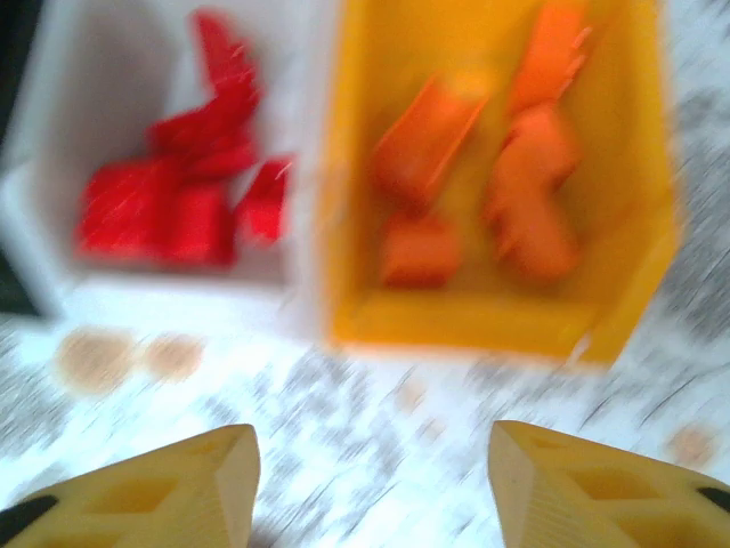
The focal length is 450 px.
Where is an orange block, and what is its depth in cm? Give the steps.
Pixel: (422, 256)
Opposite edges: (421, 217), (421, 287)
Size in pixels = 287 − 217 = 70 px
Real size ≈ 3.2 cm
Distance = focal length × real size / size in pixels = 450 × 3.2 / 70 = 20.6 cm
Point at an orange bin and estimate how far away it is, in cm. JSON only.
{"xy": [396, 42], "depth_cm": 23.6}
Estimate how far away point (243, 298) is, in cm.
18.3
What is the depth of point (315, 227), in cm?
15.2
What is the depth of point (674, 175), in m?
0.15
